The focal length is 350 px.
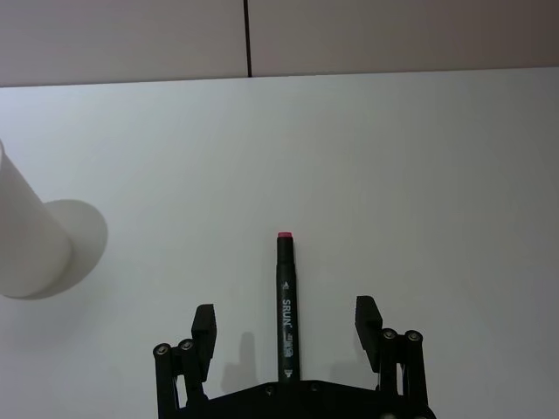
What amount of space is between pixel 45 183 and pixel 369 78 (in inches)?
13.84

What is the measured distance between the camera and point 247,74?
1.271ft

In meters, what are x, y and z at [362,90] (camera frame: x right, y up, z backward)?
(0.096, 0.134, -0.384)

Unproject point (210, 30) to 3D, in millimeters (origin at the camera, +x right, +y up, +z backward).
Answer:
(-67, 180, -343)

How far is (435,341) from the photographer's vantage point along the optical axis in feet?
0.817

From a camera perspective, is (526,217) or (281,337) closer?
(281,337)

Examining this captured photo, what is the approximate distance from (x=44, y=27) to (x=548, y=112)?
1.731 ft

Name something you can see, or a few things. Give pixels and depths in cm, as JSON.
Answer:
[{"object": "red-tipped pen", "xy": [286, 279], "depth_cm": 25.2}]

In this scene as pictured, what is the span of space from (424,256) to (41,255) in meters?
0.289

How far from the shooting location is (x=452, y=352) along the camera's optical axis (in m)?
0.246

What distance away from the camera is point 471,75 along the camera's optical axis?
1.306 feet

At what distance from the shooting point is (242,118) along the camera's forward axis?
359 mm

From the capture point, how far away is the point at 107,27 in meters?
0.334

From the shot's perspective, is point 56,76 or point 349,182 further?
point 56,76

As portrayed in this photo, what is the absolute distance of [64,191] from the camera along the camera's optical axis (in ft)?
1.011

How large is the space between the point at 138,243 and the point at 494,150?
0.351m

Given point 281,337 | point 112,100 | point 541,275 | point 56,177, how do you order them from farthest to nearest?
point 112,100, point 56,177, point 541,275, point 281,337

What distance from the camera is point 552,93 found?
384 millimetres
